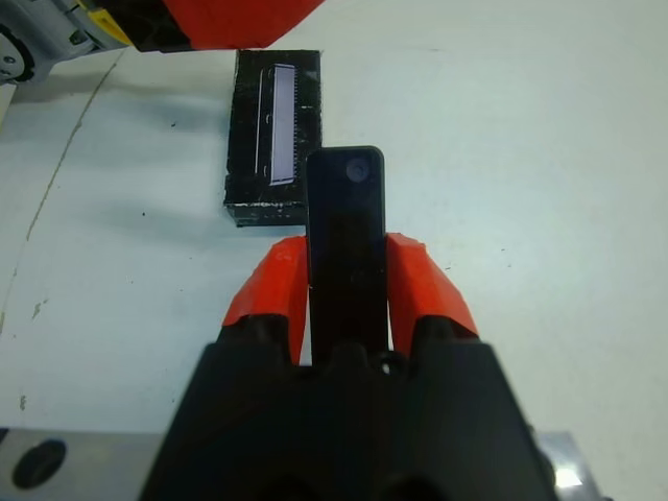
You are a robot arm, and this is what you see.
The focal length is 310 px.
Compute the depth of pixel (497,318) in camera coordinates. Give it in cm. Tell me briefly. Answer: 17.5 centimeters, roughly.
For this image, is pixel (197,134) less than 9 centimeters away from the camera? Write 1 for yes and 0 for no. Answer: 0
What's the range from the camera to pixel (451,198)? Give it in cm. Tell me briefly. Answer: Roughly 19.7 centimeters from the viewpoint.
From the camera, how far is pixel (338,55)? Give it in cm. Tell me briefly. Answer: That's 22.7 centimeters.
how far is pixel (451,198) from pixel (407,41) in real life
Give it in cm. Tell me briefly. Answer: About 13.6 centimeters, straight-line.
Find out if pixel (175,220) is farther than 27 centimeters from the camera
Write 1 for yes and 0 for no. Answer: 0
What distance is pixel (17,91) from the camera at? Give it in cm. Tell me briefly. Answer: About 20.6 centimeters.
